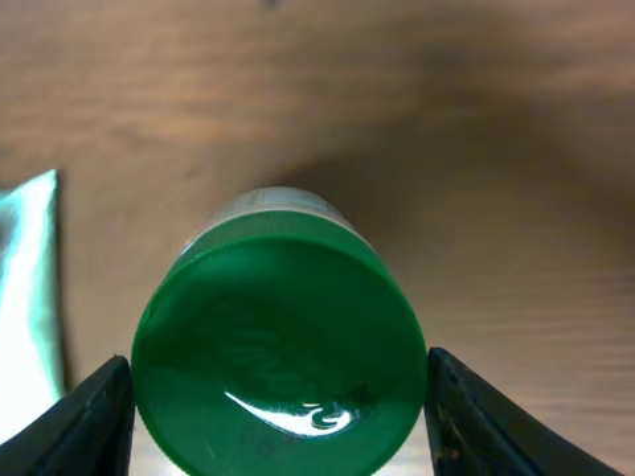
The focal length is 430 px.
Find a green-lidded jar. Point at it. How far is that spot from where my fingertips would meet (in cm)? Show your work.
Where the fingertips would meet: pixel (270, 393), depth ≈ 9.5 cm
Green-lidded jar: pixel (279, 370), depth ≈ 8.3 cm
Ahead = object depth - fingertip depth = 8.3 - 9.5 = -1.2 cm
Right of the fingertips ≈ 0.2 cm
Down from the fingertips ≈ -0.9 cm
Straight-line distance = √(ahead² + right² + down²) = √((-1.2)² + 0.2² + (-0.9)²) = 1.5 cm
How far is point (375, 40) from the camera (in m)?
0.22
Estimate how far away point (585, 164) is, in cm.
19.5
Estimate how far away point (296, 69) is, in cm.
22.6
